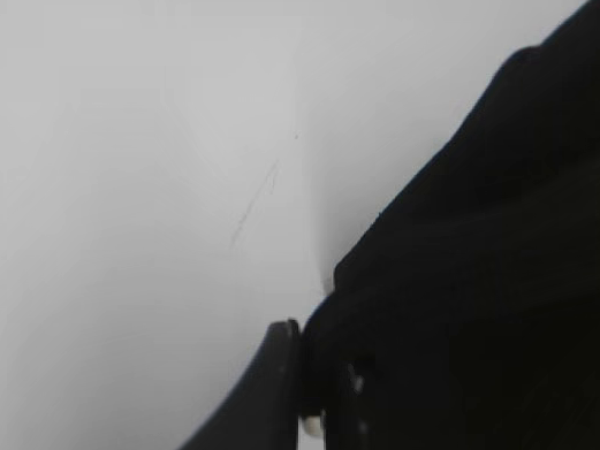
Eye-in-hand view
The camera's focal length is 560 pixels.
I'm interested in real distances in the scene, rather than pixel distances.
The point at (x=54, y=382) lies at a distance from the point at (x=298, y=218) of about 14 centimeters.
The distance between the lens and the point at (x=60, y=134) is 32 centimeters.
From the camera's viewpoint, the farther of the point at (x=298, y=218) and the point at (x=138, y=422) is the point at (x=298, y=218).
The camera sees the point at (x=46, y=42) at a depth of 35 centimeters.
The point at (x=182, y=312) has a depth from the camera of 27 centimeters.
